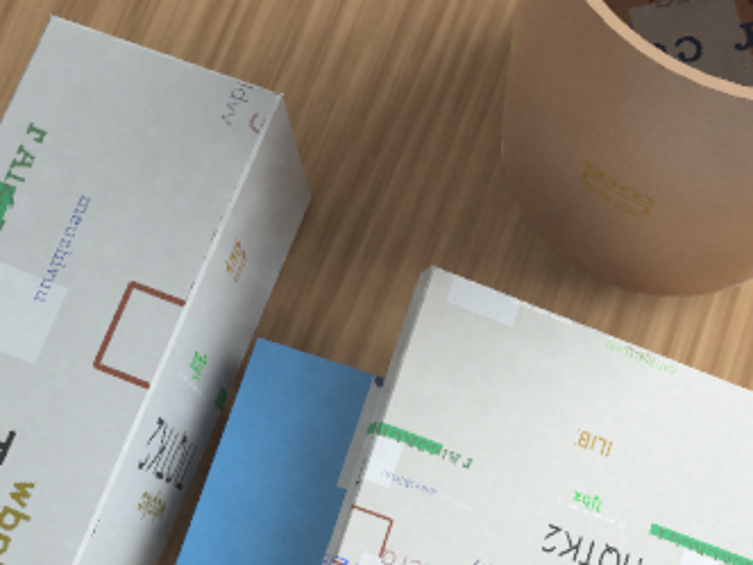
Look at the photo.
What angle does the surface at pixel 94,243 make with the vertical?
about 90 degrees
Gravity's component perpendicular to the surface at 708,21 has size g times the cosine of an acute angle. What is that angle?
about 0 degrees
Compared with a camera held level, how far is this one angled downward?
about 75 degrees
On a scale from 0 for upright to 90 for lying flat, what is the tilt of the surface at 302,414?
about 90 degrees
